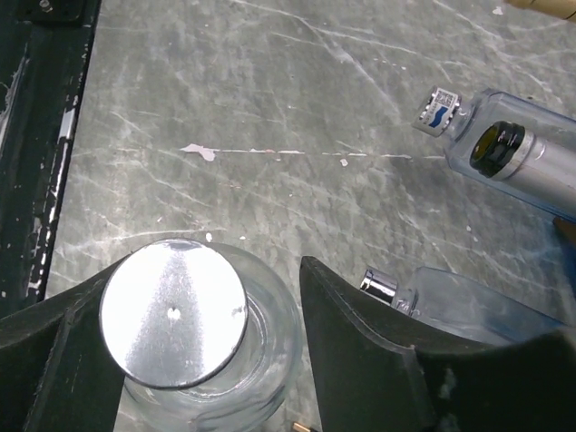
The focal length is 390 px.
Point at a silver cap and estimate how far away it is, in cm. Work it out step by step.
Pixel: (172, 306)
Endpoints: (107, 347), (239, 281)
Size in the image = sqrt((239 - 107)^2 + (347 - 281)^2) = 148 px
Actual size: about 3.0 cm
Depth = focal length * actual size / size in the image = 390 * 3.0 / 148 = 7.9 cm
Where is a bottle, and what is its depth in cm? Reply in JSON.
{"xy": [443, 299], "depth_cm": 23.1}
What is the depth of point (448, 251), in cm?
33.6
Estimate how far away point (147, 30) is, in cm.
41.6
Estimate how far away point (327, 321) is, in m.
0.105
